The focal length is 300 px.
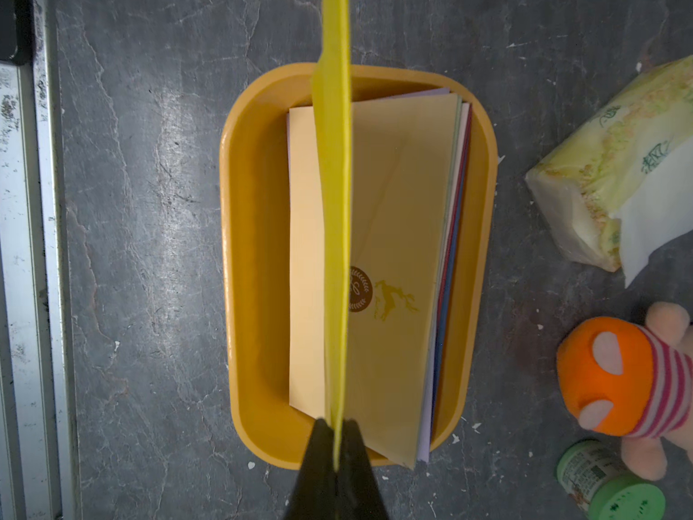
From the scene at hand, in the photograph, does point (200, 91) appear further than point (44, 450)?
No

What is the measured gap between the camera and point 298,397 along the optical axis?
24.6 cm

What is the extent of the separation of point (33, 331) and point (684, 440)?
0.532m

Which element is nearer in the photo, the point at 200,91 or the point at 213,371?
the point at 200,91

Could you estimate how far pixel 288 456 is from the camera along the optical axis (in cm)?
22.1

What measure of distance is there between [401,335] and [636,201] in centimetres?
19.9

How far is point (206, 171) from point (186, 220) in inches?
1.51

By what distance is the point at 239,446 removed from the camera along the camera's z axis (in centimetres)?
28.2

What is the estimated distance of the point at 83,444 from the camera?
264 millimetres

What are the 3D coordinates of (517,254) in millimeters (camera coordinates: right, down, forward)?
(152, -5, 274)

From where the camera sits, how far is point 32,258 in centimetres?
22.7

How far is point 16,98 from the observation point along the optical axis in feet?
0.670

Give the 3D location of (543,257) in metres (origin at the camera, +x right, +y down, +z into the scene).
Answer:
(0.178, -0.002, 0.277)

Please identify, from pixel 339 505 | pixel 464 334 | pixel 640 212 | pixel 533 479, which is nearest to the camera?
pixel 339 505

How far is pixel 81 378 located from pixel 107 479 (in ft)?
0.319

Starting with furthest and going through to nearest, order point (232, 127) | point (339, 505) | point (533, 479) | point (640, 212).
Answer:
1. point (533, 479)
2. point (640, 212)
3. point (232, 127)
4. point (339, 505)

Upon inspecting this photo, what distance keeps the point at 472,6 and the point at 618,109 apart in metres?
0.129

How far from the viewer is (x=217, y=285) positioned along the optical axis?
248mm

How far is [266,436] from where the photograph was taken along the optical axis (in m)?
0.223

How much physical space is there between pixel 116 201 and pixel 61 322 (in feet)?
0.342

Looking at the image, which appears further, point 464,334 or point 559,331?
point 559,331

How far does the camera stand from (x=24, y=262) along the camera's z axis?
0.744 feet

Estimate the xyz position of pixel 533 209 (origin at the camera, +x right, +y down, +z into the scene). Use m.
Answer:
(0.161, -0.041, 0.266)
